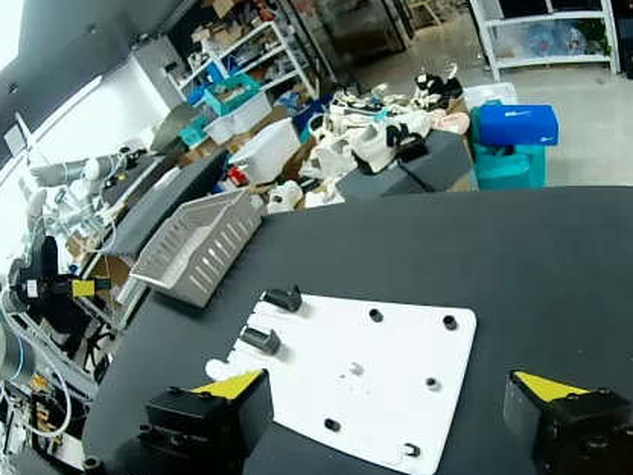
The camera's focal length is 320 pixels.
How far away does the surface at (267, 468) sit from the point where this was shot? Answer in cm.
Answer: ~26.9 cm.
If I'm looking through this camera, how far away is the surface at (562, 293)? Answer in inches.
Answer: ~8.9 in.
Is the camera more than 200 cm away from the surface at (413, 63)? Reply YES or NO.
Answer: YES.
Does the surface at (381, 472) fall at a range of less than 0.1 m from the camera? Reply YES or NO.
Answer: NO.
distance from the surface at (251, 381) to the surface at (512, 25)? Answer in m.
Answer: ~3.241 m.
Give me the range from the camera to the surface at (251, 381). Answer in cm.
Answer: ~9.4 cm.
